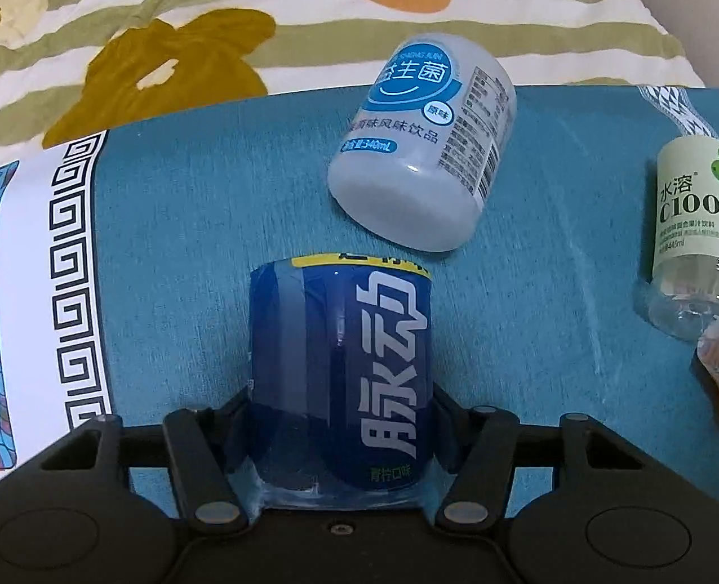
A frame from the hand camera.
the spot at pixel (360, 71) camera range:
42 centimeters
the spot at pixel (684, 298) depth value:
18 centimeters
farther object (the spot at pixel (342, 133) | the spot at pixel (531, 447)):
the spot at pixel (342, 133)
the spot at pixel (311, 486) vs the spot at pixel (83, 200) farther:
the spot at pixel (83, 200)
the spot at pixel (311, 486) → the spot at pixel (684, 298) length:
21 centimeters
